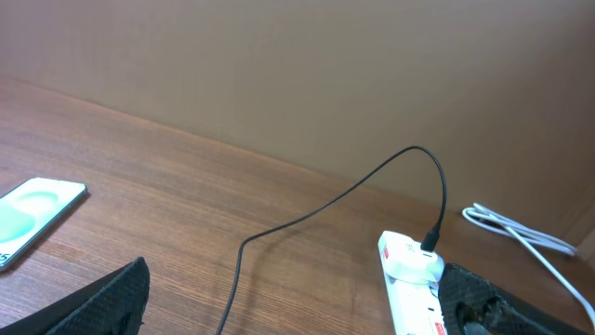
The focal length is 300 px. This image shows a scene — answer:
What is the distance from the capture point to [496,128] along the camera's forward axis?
556 mm

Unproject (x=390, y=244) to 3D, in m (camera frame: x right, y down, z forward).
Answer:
(0.120, 0.096, 0.374)

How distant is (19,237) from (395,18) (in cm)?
59.5

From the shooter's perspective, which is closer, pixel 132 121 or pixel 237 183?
pixel 237 183

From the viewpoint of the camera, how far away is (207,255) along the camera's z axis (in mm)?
348

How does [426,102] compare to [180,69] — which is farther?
[180,69]

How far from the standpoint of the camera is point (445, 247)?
493 mm

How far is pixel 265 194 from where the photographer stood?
0.496 m

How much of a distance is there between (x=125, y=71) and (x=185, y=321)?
55.3 cm

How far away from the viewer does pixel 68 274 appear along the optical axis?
0.282 m

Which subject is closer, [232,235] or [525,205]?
[232,235]

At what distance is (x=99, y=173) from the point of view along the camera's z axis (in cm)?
43.3

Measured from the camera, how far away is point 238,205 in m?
0.452

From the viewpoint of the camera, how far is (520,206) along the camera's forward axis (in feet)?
1.964

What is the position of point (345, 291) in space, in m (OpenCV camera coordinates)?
(0.059, 0.146, 0.351)

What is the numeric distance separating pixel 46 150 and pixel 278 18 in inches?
17.08

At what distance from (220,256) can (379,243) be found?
0.218m
